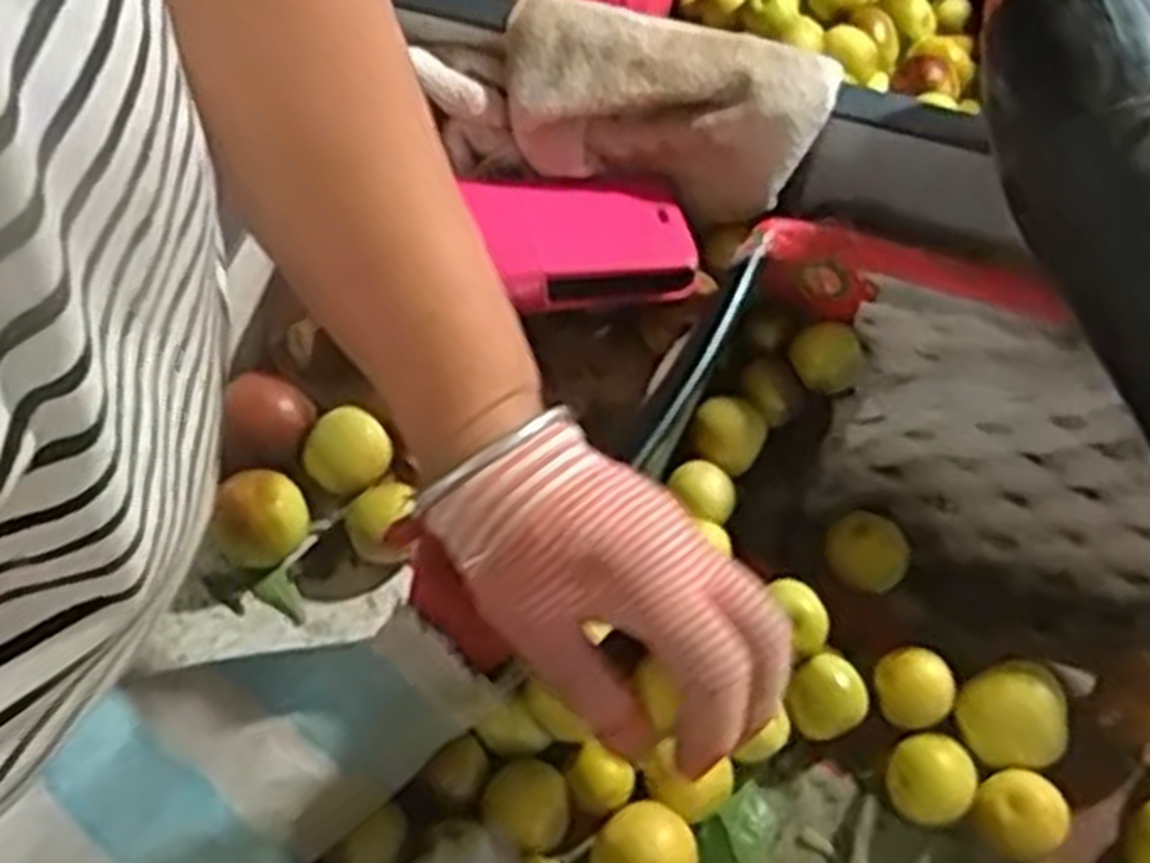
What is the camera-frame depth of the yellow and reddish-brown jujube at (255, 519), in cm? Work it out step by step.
Edge pixels: (260, 468), (260, 570)
True span parallel to the image plane ≈ 4.3 cm
Span in the image = 570 − 468 = 102 px
Focal length ≈ 1230 px
Depth = focal length × true span / span in the image = 1230 × 4.3 / 102 = 51.9 cm
